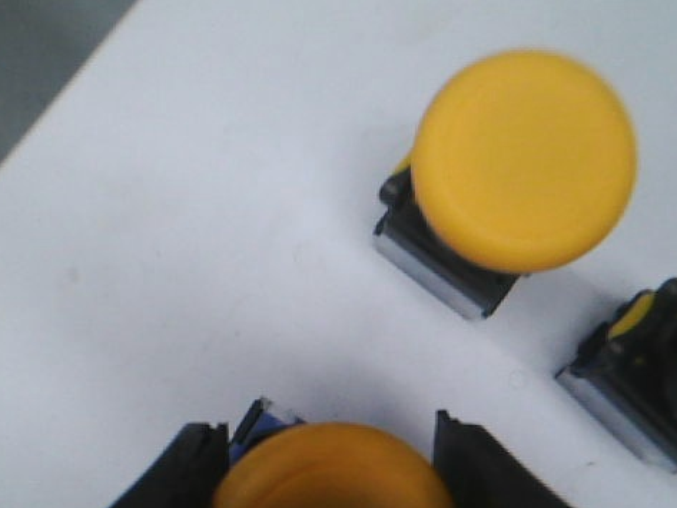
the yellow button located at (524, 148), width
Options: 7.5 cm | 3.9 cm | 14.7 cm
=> 3.9 cm
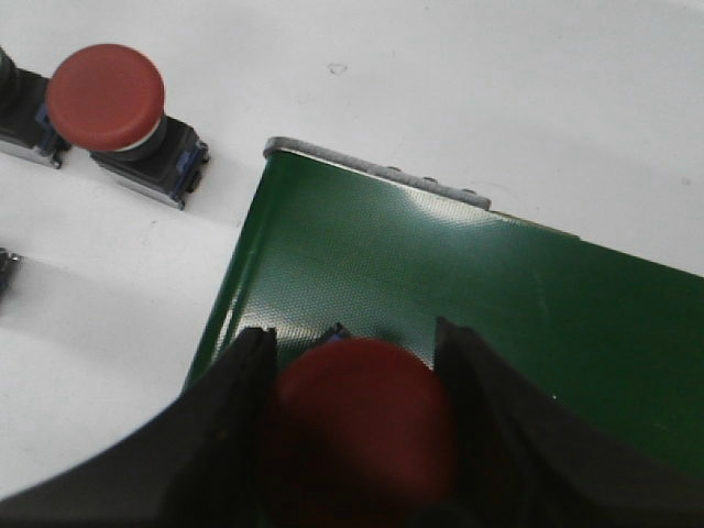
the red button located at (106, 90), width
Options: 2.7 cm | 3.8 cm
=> 3.8 cm
